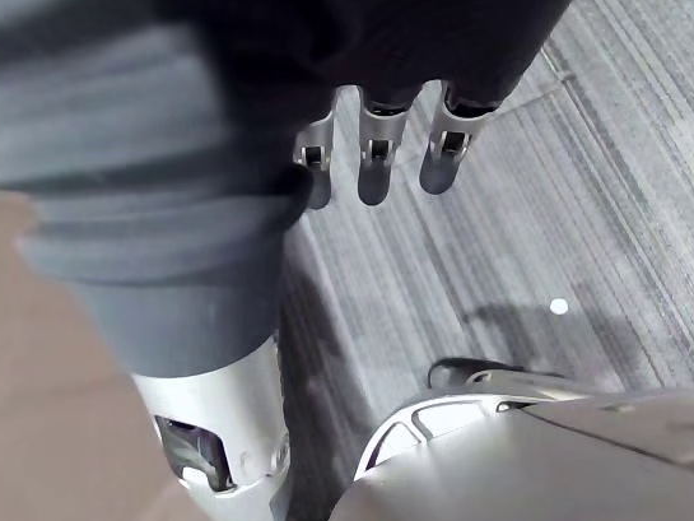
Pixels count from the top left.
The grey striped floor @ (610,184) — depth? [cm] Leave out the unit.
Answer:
60
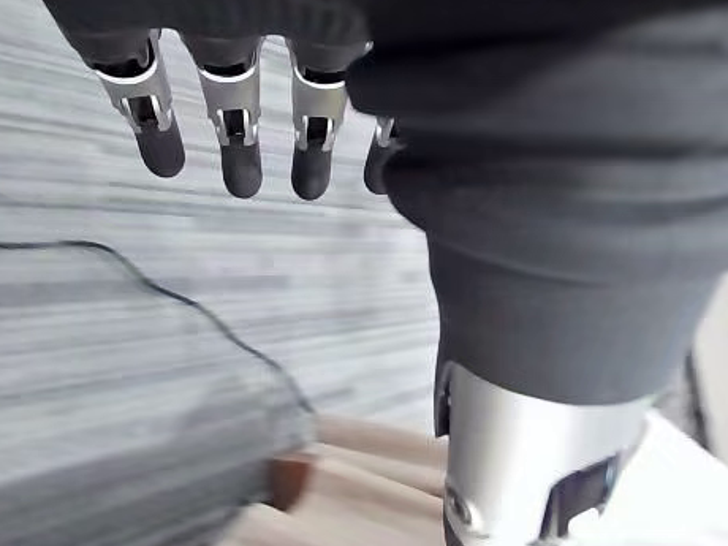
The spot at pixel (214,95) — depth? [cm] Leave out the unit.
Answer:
16
